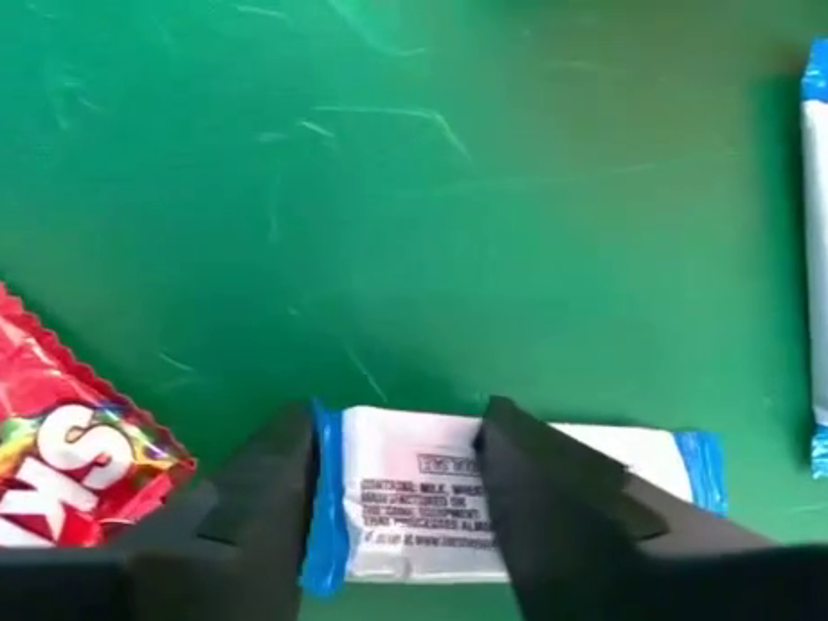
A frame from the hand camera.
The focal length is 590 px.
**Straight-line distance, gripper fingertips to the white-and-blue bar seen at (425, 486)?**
About 15 millimeters.

